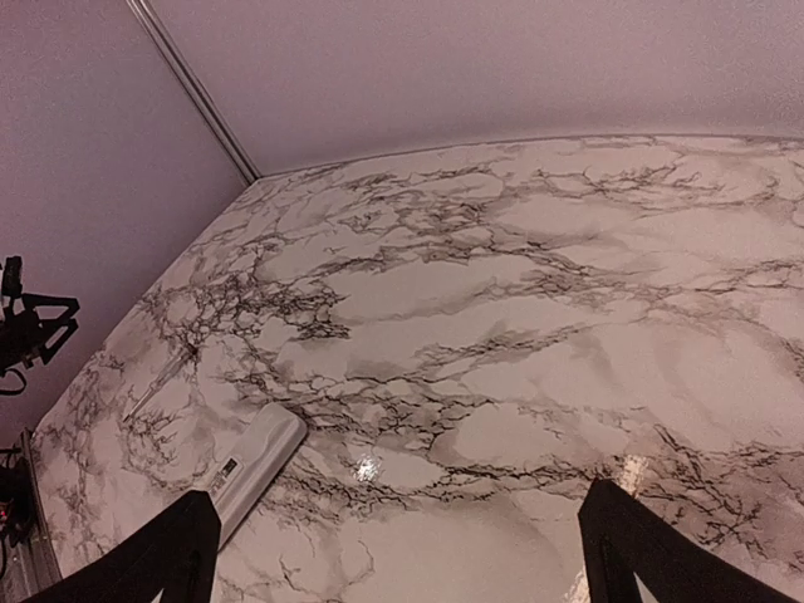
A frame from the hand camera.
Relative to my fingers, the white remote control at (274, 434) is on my left.
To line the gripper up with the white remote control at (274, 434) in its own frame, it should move 8.9cm left and 13.6cm down.
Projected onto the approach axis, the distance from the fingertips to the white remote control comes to 16.5cm.
